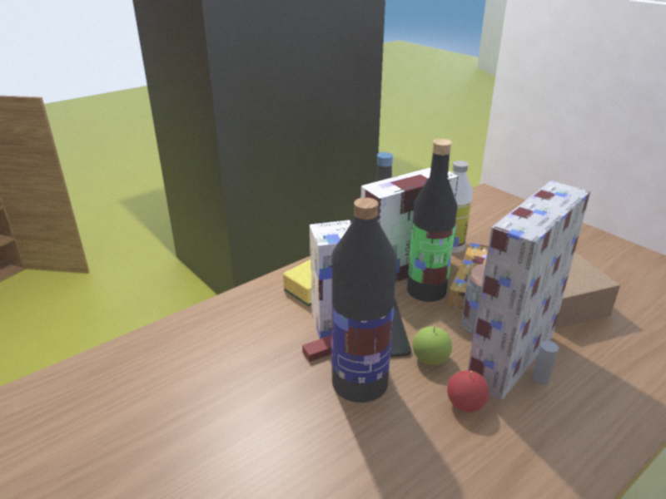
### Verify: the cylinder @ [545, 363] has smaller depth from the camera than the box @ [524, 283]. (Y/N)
N

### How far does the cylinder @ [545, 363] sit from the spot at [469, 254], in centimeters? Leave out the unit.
32.5

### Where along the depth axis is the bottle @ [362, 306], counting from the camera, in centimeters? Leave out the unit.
74.5

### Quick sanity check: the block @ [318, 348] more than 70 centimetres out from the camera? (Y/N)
Y

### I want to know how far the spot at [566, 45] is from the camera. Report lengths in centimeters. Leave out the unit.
121.1

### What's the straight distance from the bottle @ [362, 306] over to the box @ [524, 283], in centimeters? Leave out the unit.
21.4

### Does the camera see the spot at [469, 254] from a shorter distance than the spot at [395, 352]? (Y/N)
N

